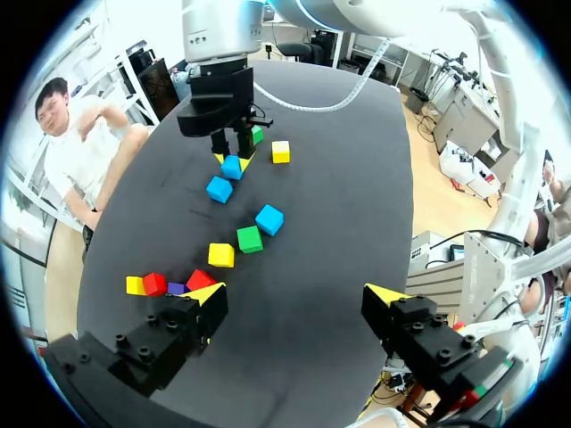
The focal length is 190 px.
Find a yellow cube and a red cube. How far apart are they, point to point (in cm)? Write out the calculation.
Yellow cube: pixel (220, 255), depth ≈ 24.4 cm
Red cube: pixel (199, 280), depth ≈ 22.8 cm
Offset across the image ≈ 4.6 cm
Depth offset = 24.4 − 22.8 = 1.6 cm
Straight-line distance = √(offset across the image² + depth offset²) = √(4.6² + 1.6²) = 4.9 cm
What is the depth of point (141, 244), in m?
0.268
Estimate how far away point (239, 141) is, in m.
0.260
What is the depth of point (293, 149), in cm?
35.7
